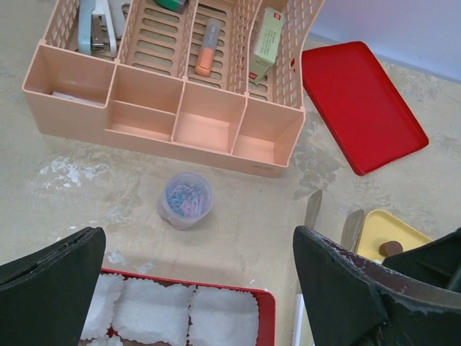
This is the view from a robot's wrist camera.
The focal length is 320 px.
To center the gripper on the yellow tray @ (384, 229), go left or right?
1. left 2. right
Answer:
2.
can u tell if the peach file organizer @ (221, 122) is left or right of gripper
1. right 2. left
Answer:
1.
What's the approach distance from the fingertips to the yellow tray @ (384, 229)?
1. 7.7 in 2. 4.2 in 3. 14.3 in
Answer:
1.
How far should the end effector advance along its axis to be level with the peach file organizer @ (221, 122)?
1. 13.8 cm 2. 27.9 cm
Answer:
2.
